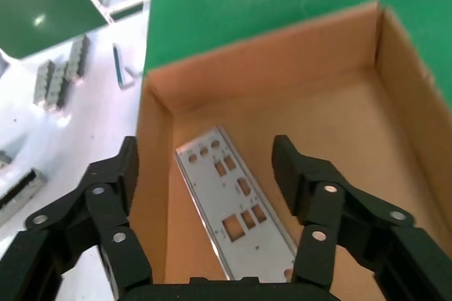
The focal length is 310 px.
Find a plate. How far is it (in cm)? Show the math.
Pixel: (234, 202)
Opposite edges: (206, 230), (264, 196)
Size in pixels = sqrt((264 - 206)**2 + (230 - 196)**2) = 67 px
Physical size ~ 4.8 cm
Depth = focal length * physical size / size in pixels = 310 * 4.8 / 67 = 22.2 cm
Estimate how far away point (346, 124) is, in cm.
22.3
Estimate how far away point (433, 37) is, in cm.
23.6
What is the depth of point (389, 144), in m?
0.205
